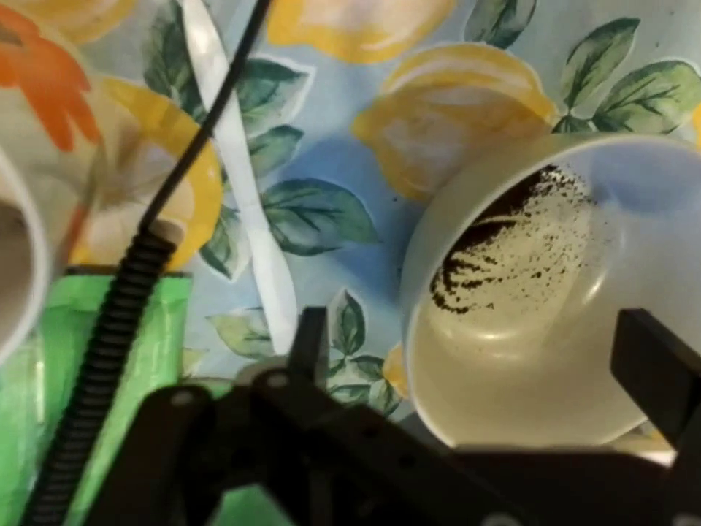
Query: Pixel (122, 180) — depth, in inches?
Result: Looks like 8.3 inches.
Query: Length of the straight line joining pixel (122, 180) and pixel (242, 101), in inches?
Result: They're about 2.2 inches apart.
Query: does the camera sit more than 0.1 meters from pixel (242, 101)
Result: Yes.
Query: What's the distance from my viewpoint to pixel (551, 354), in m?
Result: Looks like 0.266 meters.
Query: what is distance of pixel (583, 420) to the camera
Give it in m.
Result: 0.236 meters or so.
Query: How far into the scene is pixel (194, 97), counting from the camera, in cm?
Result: Pixel (194, 97) sits about 20.2 centimeters away.
